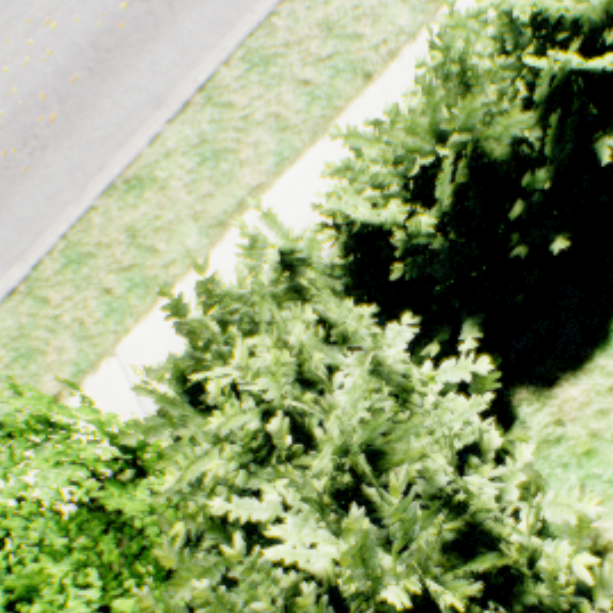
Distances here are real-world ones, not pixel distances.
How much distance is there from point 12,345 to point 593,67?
6136 mm

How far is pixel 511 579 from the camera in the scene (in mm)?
3287

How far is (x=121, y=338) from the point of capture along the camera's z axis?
697 centimetres

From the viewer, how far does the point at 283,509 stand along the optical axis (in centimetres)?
395

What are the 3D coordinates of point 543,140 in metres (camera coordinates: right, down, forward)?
(1.46, -0.99, 4.48)

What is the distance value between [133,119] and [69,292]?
222 centimetres

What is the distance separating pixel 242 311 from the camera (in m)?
4.68

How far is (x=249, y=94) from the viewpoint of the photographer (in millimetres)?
7575

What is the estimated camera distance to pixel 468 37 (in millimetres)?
4562

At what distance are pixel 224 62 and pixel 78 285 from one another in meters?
2.68

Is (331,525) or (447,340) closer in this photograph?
(331,525)

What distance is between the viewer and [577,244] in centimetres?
474

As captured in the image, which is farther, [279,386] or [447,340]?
[447,340]

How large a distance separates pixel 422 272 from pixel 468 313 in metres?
0.40

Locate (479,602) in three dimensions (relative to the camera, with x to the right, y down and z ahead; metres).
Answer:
(0.86, 1.48, 3.38)

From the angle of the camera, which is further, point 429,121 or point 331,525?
point 429,121

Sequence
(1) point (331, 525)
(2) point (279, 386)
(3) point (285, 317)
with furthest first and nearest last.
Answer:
(3) point (285, 317) → (2) point (279, 386) → (1) point (331, 525)

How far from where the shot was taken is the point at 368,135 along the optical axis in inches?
189

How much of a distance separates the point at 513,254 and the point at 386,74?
2782 mm

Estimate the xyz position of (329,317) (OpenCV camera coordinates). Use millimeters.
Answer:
(170, 99, 4738)

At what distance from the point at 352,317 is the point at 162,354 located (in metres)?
2.60

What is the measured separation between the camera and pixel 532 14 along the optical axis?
459cm

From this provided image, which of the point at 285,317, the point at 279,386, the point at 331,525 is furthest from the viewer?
the point at 285,317
